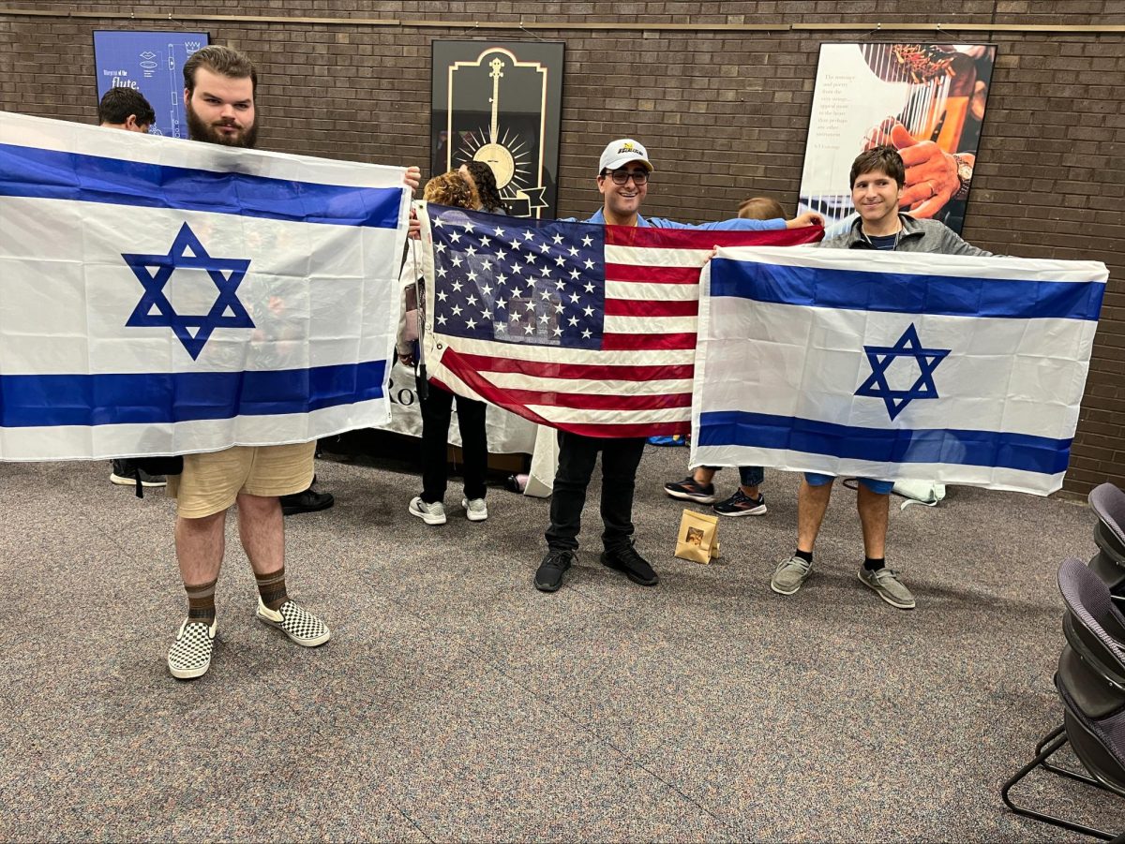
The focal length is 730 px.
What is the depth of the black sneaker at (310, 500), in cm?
340.0
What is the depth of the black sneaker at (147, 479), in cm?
359.6
